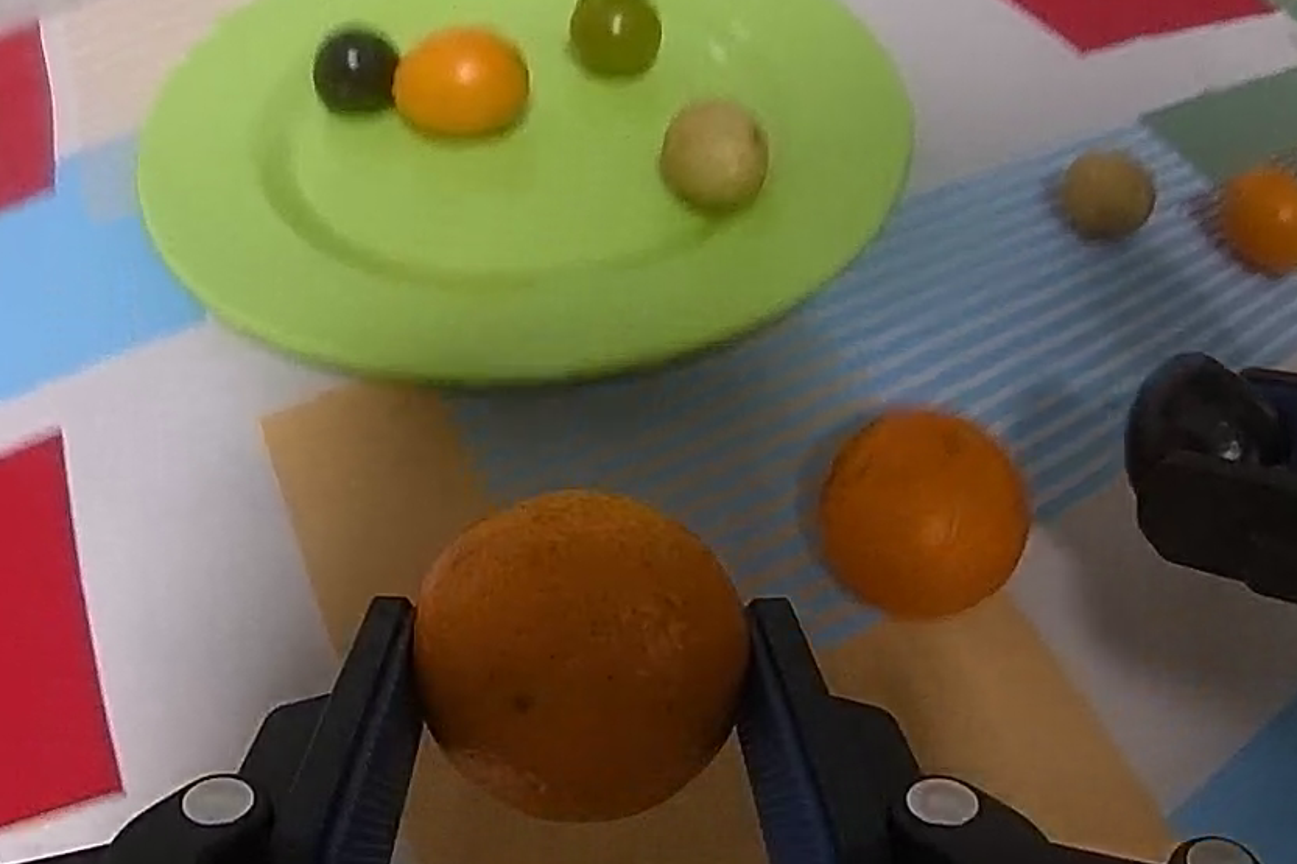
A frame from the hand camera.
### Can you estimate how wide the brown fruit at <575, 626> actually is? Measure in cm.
3.7 centimetres

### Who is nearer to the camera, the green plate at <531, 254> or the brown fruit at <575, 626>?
the brown fruit

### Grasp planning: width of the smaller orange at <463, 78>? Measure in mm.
37 millimetres

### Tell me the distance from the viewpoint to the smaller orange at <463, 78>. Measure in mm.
248 millimetres

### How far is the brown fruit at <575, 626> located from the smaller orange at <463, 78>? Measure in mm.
189 millimetres

